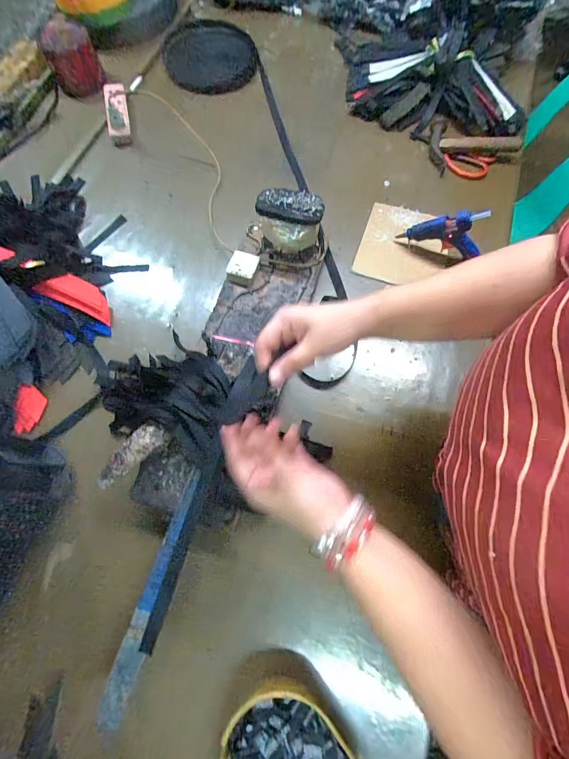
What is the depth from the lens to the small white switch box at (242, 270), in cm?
58.2
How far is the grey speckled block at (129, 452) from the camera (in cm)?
45.8
